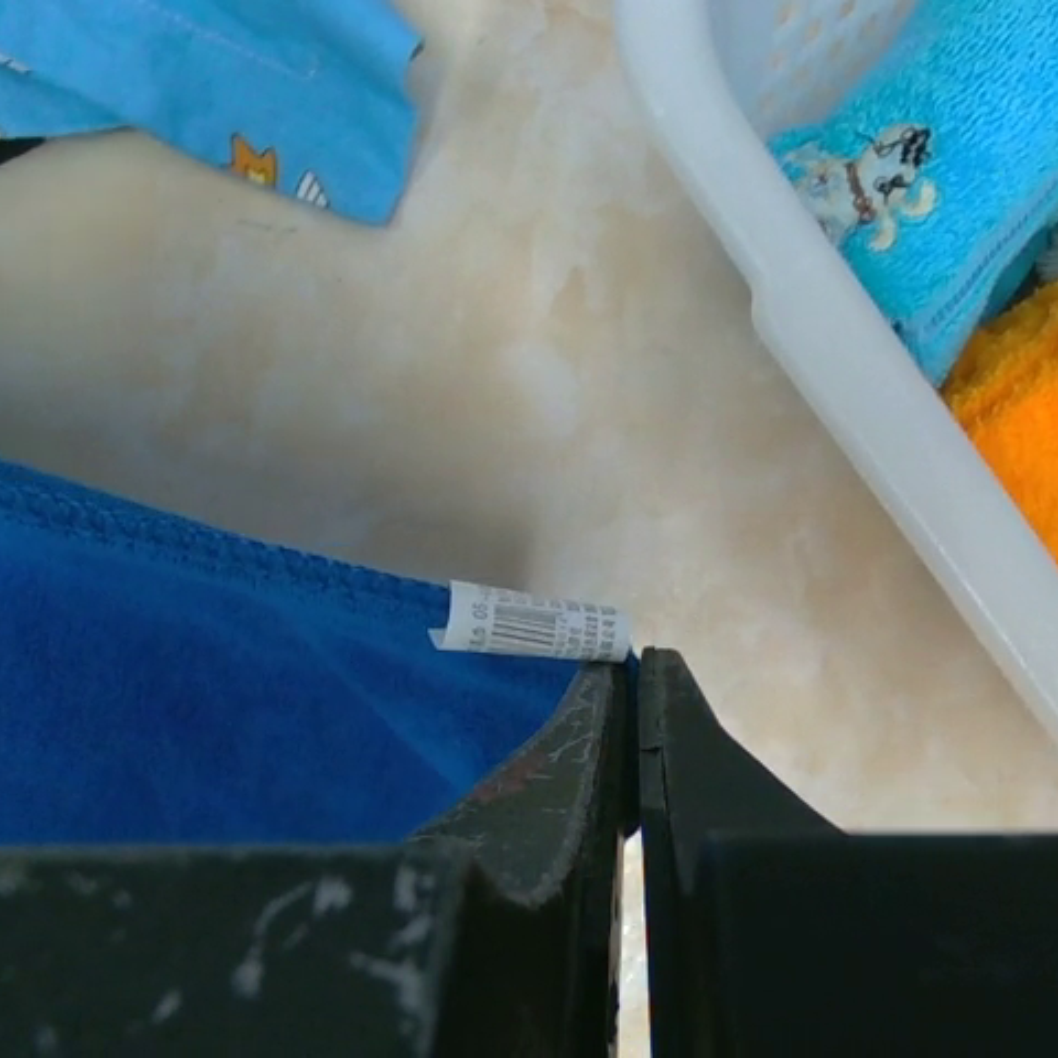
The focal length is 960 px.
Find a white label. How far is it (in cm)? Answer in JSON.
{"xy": [501, 622], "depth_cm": 14.2}
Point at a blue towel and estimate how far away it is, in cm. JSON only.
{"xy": [47, 671], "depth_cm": 16.9}
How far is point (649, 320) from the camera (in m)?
0.24
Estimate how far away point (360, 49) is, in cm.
20.9
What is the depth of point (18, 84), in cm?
20.1
